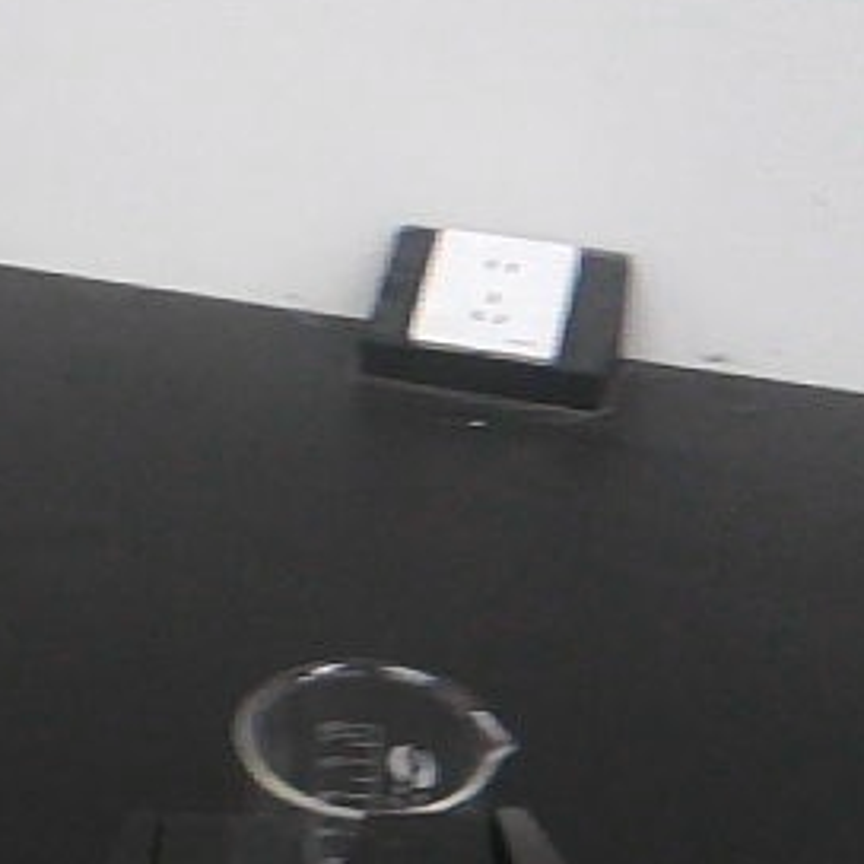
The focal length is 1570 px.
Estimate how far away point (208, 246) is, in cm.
101.0
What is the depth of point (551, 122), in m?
0.908
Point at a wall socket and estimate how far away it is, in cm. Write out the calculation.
Location: (497, 293)
Opposite edges: (424, 282), (569, 306)
Size in pixels = sqrt((569 - 424)**2 + (306 - 282)**2) = 147 px
Real size ~ 8.6 cm
Depth = focal length * real size / size in pixels = 1570 * 8.6 / 147 = 91.9 cm
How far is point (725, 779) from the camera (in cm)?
60.4
